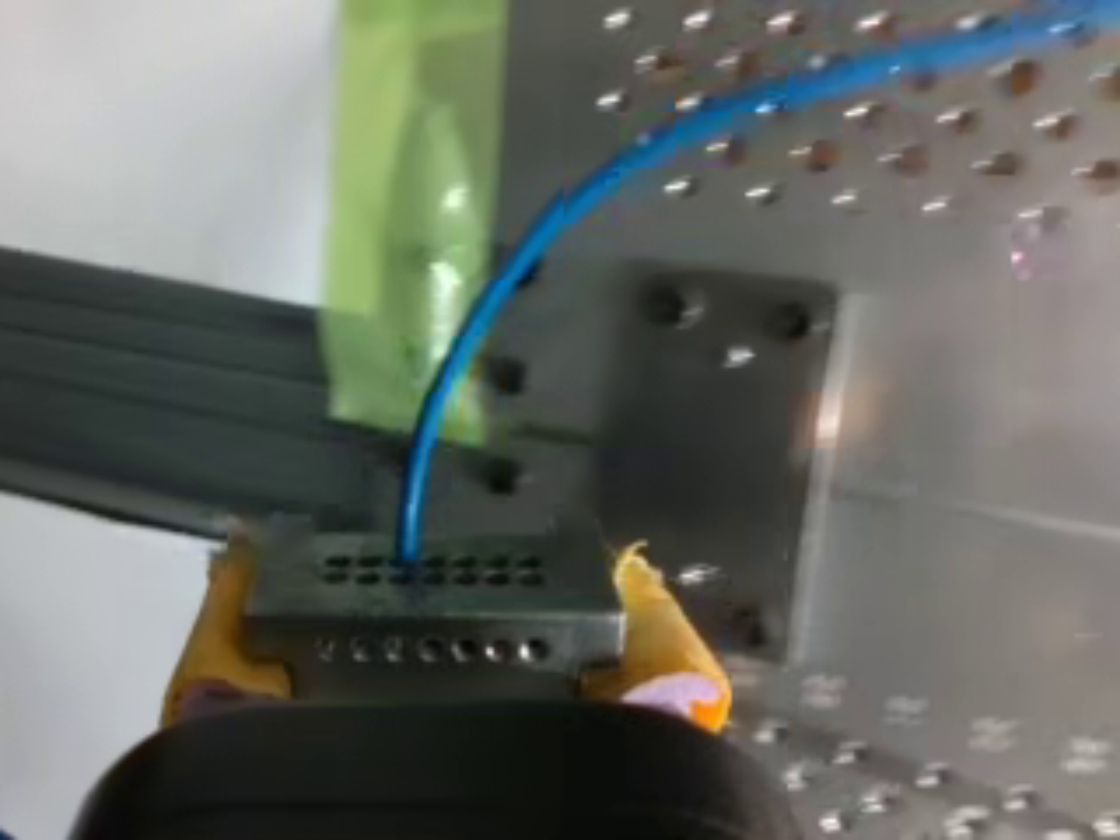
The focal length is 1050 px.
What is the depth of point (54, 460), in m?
0.382
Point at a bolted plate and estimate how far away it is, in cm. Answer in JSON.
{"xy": [722, 421], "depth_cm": 27.1}
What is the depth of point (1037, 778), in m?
0.258
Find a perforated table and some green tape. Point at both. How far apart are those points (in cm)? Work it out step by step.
Perforated table: pixel (999, 351), depth ≈ 24.6 cm
Green tape: pixel (414, 211), depth ≈ 29.6 cm
Offset across the image ≈ 14.3 cm
Depth offset = 29.6 - 24.6 = 5.0 cm
Distance = sqrt(offset across the image^2 + depth offset^2) = sqrt(14.3^2 + 5.0^2) = 15.1 cm
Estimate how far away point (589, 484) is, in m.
0.292
